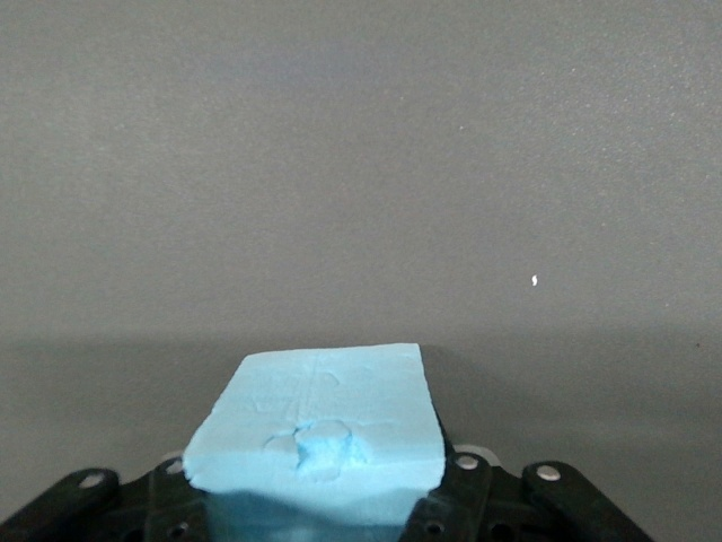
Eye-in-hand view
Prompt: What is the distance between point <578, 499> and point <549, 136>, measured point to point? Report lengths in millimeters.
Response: Roughly 116 mm in a straight line.

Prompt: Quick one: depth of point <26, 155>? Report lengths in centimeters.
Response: Approximately 17.1 cm.

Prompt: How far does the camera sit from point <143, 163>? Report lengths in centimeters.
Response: About 16.7 cm.

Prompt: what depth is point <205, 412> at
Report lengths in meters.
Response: About 0.172 m from the camera.

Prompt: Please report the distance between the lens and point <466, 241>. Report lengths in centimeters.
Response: Depth: 15.9 cm.

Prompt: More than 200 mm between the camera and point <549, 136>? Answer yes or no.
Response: No

